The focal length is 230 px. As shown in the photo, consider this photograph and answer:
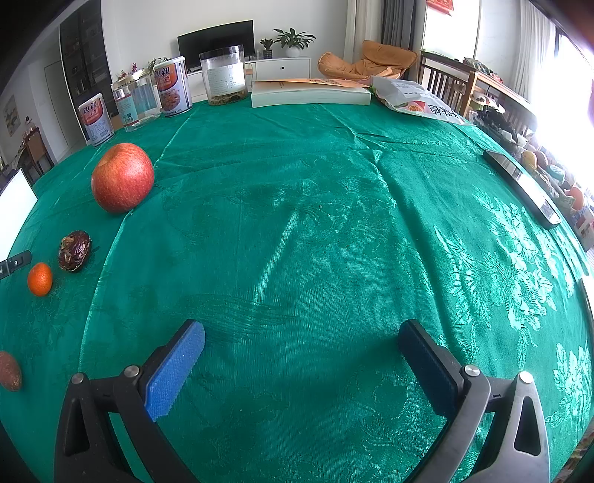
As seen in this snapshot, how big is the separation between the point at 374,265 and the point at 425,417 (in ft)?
0.30

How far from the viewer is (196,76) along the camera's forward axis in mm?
1754

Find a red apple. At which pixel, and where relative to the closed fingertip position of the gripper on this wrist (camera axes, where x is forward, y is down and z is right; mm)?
(123,177), offset (11, -101, -149)

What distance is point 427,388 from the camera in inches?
2.77

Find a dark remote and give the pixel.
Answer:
[522,186]

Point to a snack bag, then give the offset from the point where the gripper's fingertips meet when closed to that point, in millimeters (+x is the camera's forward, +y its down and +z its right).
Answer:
[416,99], offset (149, -297, 191)

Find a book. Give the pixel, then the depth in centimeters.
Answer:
(310, 96), 31.0 centimeters

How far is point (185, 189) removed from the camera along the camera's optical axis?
0.18 metres

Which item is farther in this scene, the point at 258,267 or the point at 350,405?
the point at 258,267

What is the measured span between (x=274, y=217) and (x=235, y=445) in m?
0.14

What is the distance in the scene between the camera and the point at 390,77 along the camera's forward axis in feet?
3.87

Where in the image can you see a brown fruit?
(9, 370)

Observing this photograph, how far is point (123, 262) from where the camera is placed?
0.14m

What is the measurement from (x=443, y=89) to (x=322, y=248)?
7.032 ft

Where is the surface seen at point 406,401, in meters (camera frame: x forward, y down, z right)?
(0.087, 0.071, 0.052)

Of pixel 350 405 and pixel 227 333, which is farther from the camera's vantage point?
pixel 227 333

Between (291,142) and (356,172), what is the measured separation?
0.273ft

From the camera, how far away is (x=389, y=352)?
10.3 centimetres

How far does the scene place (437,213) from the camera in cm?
16.2

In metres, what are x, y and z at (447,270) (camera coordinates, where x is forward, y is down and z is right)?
(0.130, 0.010, 0.098)

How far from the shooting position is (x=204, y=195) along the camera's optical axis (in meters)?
0.17

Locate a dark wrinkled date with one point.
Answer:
(74,251)

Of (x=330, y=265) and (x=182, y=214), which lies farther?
(x=182, y=214)
